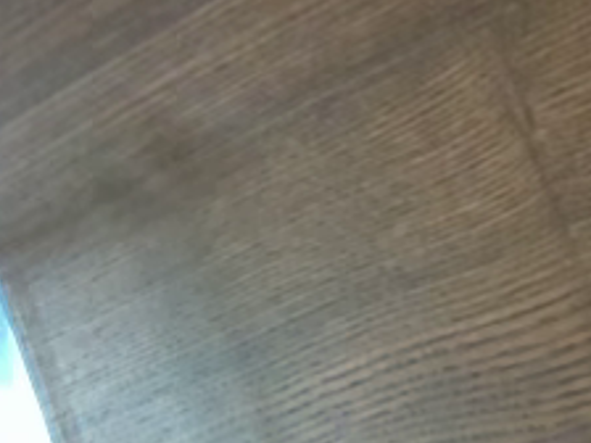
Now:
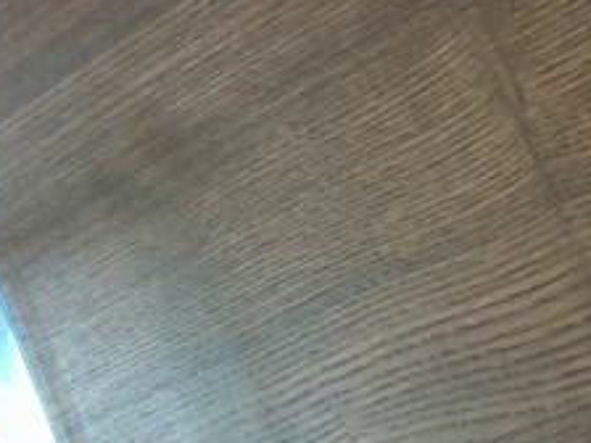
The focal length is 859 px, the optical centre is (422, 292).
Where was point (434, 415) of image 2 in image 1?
[433, 430]
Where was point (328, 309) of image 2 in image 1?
[331, 321]
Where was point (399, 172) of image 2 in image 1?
[407, 188]
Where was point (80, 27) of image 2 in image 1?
[93, 32]
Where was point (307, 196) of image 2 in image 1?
[314, 208]
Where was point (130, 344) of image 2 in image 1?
[131, 348]
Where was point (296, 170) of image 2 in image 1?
[304, 182]
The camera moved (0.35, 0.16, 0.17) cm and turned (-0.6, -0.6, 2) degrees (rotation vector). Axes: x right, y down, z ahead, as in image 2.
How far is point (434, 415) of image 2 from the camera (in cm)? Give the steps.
Match in image 1: (433, 430)
Lens distortion: small
Corrected for the turn = (433, 430) rotated by (0.6, 0.6, -2) degrees = (447, 420)
Shift in x = 447 - 434 = 13 px
Pixels from centre = 447 - 422 = 25 px
Depth = (focal length × move right - pixels from centre × move ahead) / shift = (859 × 0.35 - 25 × 0.17) / 13 = (300.65 - 4.25) / 13 = 296.4 / 13 = 22.8 cm
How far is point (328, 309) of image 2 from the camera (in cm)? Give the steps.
Match in image 1: (331, 321)
Lens distortion: small
Corrected for the turn = (331, 321) rotated by (0.6, 0.6, -2) degrees = (341, 315)
Shift in x = 341 - 328 = 13 px
Pixels from centre = 341 - 422 = -81 px
Depth = (focal length × move right - pixels from centre × move ahead) / shift = (859 × 0.35 - (-81) × 0.17) / 13 = (300.65 - (-13.77)) / 13 = 314.42 / 13 = 24.2 cm
